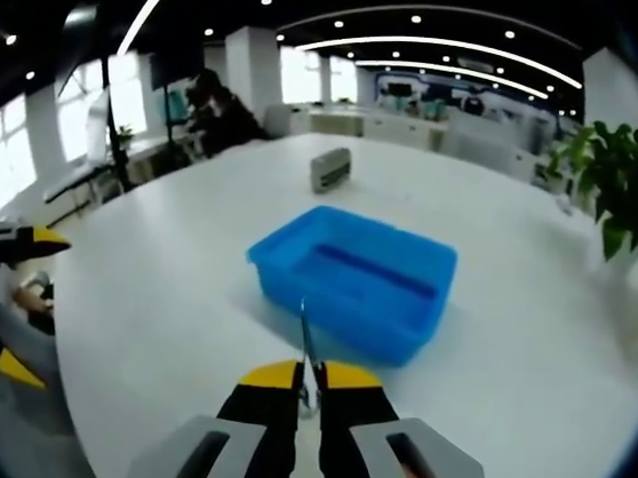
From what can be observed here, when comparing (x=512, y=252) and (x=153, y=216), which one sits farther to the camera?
(x=153, y=216)

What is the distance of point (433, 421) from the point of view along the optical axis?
0.411 feet

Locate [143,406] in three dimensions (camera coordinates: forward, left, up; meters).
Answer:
(0.121, 0.140, -0.136)

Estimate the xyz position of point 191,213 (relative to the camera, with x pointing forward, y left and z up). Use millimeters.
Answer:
(405, 236, 48)

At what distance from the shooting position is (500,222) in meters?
0.38

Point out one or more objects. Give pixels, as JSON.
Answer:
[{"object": "plant", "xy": [625, 169]}, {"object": "tweezers", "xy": [303, 334]}]

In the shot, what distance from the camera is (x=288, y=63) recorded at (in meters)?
4.01

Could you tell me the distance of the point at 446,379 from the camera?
0.506ft

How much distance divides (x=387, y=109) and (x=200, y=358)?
5.27 metres

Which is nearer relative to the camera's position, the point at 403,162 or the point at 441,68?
the point at 403,162

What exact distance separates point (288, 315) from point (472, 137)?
148.0cm

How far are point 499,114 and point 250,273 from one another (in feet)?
17.87

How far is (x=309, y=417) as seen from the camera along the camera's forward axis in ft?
0.45

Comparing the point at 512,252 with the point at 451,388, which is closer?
the point at 451,388

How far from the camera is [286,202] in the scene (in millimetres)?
427

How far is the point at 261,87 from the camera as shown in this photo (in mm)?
3047

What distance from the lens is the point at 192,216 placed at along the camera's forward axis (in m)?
0.39

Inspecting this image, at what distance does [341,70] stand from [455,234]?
5982mm
